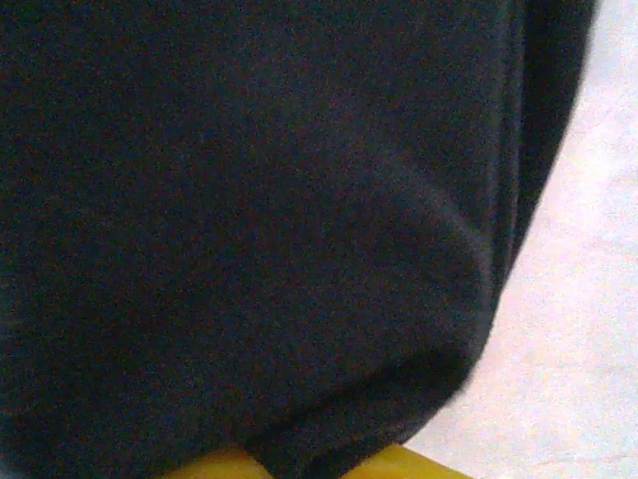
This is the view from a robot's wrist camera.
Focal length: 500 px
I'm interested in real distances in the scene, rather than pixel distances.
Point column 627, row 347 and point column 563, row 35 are 82 mm apart.
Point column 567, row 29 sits 130 mm from the camera.
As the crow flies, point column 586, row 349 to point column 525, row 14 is 89 mm.
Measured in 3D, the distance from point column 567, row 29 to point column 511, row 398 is 96 mm.
